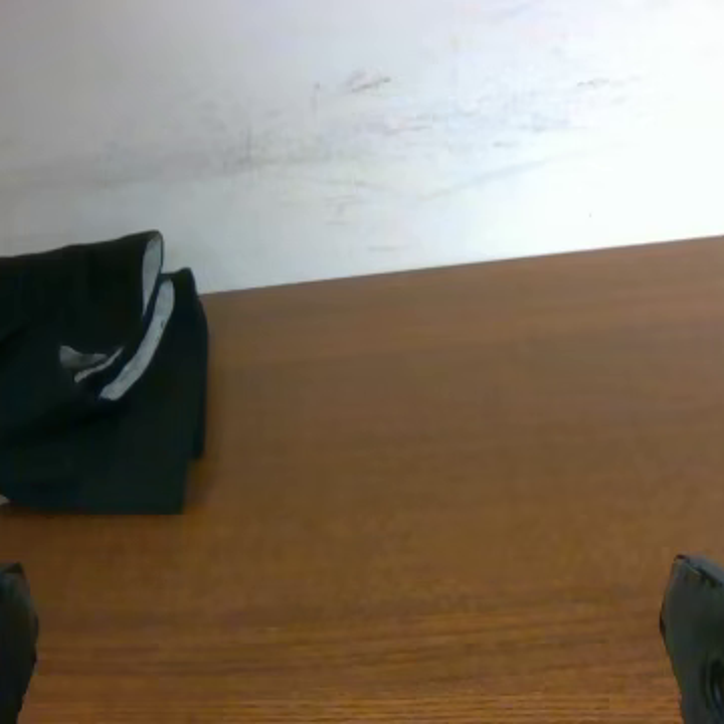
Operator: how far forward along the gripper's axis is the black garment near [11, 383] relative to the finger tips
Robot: Roughly 28.2 centimetres ahead of the tips.
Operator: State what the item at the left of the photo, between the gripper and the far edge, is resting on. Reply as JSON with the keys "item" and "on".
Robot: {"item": "dark folded cloth", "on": "brown wooden surface"}
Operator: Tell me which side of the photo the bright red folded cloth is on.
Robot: The left, but the cloth is black, not red.
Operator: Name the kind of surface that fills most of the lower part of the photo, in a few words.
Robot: A brown wood-grain surface
